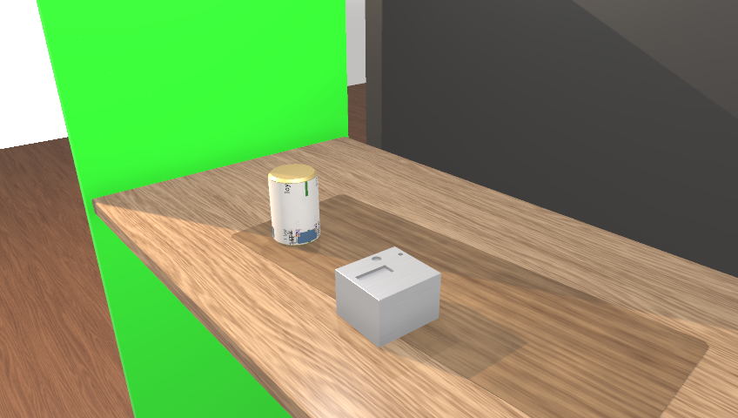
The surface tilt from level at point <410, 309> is 90°.
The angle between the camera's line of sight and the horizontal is 24°.
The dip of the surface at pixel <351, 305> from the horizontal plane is 90°.
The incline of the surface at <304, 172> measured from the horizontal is 1°.
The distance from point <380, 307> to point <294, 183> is 0.27 meters.
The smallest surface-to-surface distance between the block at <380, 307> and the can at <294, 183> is 0.17 meters.
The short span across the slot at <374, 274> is 0.02 meters.
